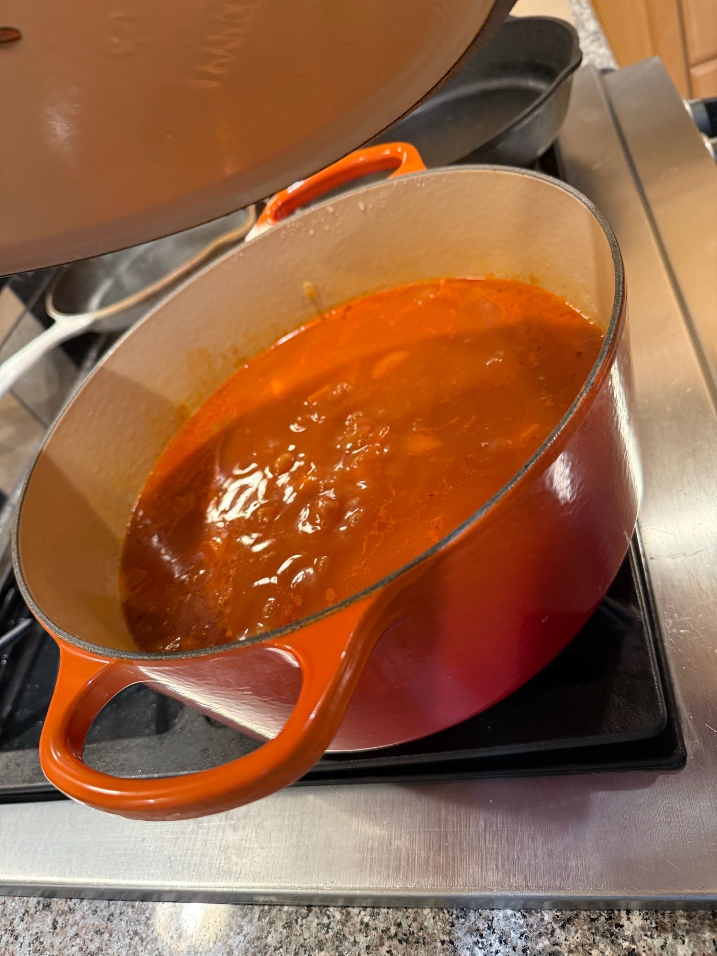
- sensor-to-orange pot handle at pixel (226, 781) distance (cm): 30.2
